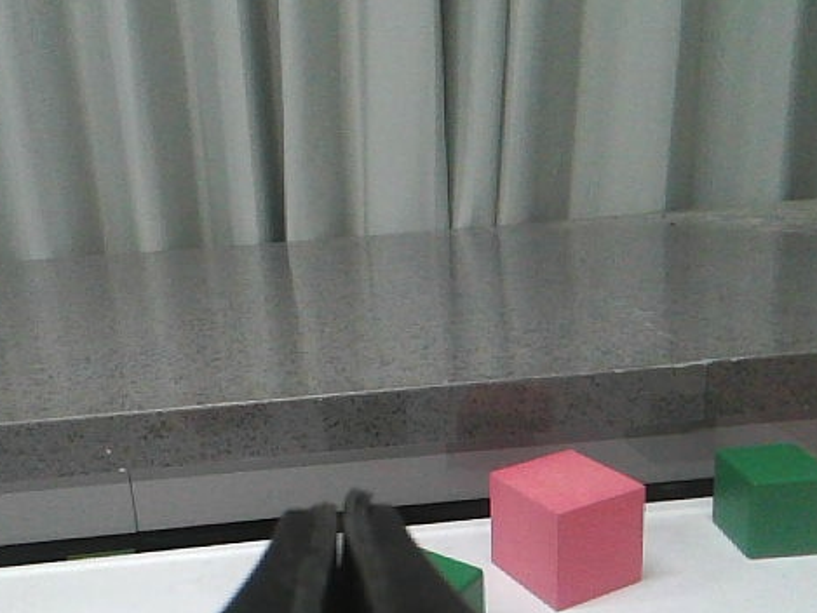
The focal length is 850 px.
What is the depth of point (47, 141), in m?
1.095
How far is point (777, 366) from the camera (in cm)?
54.5
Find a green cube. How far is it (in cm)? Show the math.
Location: (776, 498)
Edges: (776, 444), (776, 556)
Apparent size = 556 − 444 = 112 px
Physical size ≈ 6.6 cm
Distance from the camera = focal length × physical size / apparent size = 850 × 6.6 / 112 = 50.1 cm
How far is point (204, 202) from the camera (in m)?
1.148
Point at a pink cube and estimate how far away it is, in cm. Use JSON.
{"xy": [567, 528], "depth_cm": 45.0}
